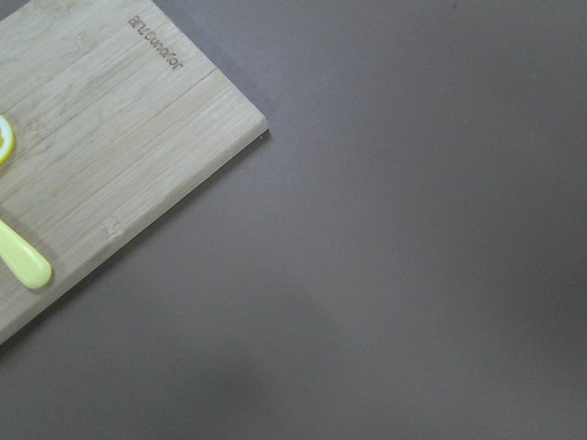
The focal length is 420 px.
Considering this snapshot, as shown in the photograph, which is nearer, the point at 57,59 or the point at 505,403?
the point at 505,403

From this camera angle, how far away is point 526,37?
1.189ft

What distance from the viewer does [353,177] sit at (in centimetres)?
33.6

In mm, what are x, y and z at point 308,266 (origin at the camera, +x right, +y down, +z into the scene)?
(10, 36, 318)

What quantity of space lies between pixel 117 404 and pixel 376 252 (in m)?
0.215

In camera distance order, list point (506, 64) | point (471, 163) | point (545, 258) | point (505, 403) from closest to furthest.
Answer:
1. point (505, 403)
2. point (545, 258)
3. point (471, 163)
4. point (506, 64)

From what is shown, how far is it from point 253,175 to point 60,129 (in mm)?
161

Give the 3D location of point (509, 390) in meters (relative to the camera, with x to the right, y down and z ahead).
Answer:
(0.146, 0.116, 0.287)

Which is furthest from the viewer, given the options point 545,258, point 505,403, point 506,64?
point 506,64

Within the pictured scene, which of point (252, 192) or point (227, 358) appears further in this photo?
point (252, 192)

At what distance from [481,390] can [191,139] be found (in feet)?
0.913

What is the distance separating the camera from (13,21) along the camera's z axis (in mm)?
379

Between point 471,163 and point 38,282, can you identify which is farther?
point 471,163

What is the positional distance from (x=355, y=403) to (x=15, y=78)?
0.380m

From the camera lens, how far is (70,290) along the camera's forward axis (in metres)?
0.323

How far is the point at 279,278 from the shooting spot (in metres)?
0.317

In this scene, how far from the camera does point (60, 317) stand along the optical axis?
0.318 metres

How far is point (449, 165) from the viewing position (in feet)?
1.095

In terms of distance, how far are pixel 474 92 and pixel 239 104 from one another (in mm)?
194

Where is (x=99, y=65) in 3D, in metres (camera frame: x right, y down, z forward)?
(-0.165, -0.130, 0.359)

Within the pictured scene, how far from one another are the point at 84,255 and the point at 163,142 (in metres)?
0.104

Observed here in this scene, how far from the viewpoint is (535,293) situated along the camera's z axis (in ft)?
0.995

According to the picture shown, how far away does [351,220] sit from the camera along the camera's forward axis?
326 mm
